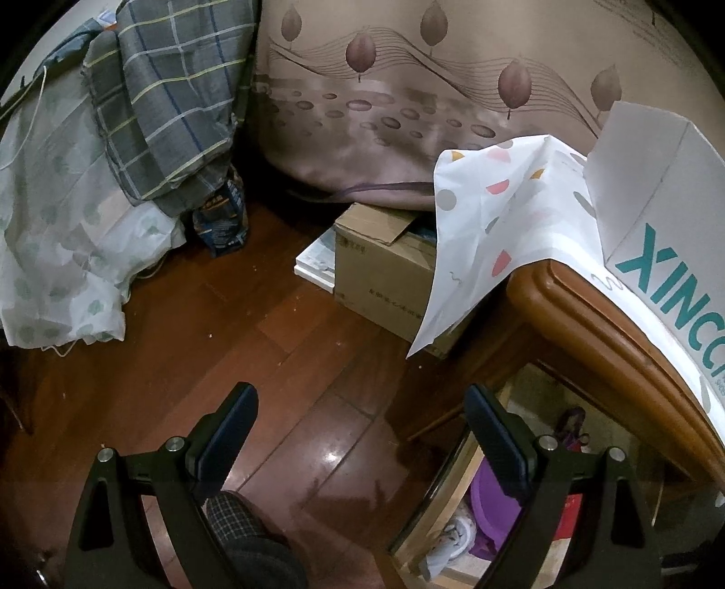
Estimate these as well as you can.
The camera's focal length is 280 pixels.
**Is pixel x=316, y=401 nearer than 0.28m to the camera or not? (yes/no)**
No.

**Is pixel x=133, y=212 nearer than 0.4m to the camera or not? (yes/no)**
No.

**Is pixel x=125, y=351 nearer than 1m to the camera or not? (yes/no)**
Yes.

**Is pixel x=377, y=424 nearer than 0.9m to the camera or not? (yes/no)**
Yes.

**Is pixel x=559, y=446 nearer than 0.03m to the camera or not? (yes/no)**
No.

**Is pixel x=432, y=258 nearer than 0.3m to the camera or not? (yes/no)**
No.

